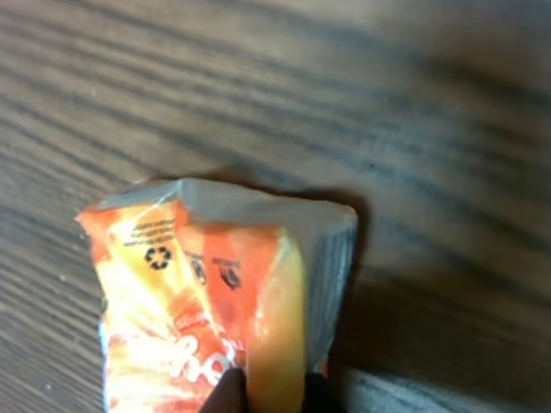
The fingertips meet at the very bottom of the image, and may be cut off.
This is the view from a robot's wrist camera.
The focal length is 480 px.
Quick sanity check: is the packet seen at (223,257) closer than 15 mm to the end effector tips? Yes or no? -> No.
